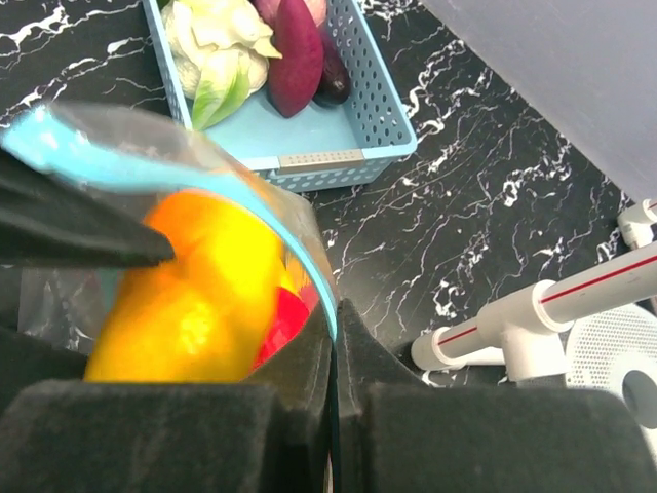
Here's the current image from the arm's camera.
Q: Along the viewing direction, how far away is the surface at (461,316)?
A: about 463mm
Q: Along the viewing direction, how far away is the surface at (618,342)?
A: about 436mm
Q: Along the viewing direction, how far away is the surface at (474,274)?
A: about 491mm
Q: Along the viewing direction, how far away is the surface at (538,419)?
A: about 33mm
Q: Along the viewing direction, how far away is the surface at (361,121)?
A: about 487mm
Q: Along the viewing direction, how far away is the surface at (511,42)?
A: about 626mm
